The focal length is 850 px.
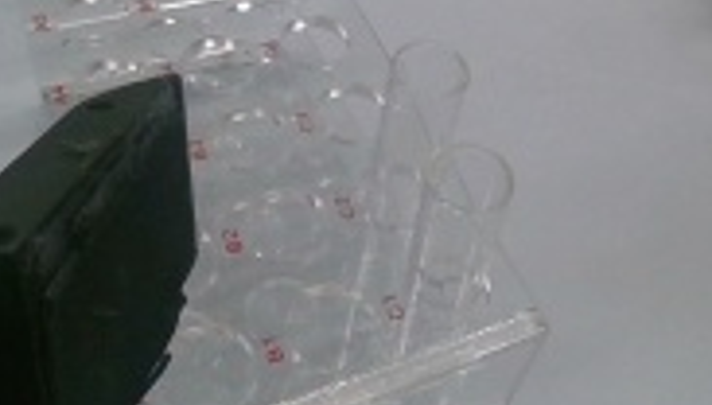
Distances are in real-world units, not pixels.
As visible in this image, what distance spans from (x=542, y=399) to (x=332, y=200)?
0.09 metres

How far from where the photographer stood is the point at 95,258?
7.4 centimetres

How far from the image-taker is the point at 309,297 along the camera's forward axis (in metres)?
0.17

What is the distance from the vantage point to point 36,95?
11.03 inches

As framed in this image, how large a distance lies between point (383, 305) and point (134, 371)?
0.09 m

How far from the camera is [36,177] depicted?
7.6 centimetres

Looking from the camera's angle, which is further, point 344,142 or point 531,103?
point 531,103

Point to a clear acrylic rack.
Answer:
[177, 13]

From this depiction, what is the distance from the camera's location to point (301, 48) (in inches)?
8.09

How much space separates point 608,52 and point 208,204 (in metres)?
0.20

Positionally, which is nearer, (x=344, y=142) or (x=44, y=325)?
(x=44, y=325)

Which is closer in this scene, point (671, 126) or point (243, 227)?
point (243, 227)

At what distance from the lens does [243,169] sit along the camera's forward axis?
0.18 m

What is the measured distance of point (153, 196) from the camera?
0.09m

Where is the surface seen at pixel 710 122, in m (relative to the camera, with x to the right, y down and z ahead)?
(0.130, -0.029, 0.300)

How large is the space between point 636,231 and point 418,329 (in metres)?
0.13

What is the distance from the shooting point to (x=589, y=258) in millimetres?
261

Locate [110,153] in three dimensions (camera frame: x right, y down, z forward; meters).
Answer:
(-0.023, -0.005, 0.080)
